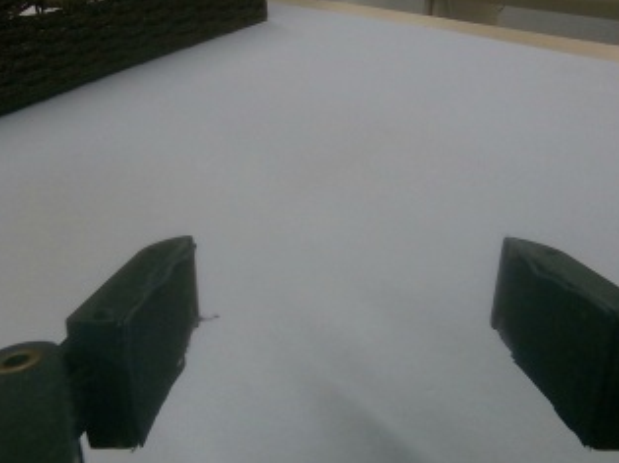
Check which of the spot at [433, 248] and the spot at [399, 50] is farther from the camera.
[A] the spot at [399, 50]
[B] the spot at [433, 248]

A

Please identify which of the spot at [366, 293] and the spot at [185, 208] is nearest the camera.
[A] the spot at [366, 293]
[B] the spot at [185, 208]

A

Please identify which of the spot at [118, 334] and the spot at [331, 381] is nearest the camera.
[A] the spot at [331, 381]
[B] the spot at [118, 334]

B

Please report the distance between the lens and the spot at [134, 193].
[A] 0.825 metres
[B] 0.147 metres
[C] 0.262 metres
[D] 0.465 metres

C

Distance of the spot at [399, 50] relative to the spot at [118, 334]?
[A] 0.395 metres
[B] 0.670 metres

A

